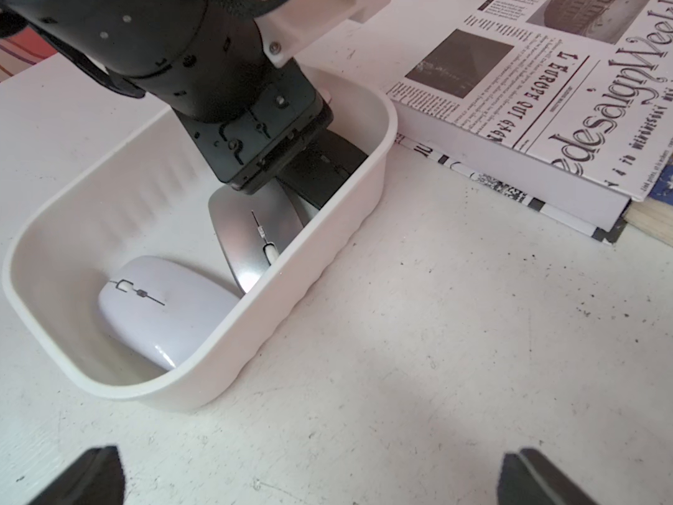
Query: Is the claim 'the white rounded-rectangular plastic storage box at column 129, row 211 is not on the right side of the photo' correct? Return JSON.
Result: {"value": "yes"}
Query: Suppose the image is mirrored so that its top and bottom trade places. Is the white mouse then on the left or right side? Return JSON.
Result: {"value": "left"}
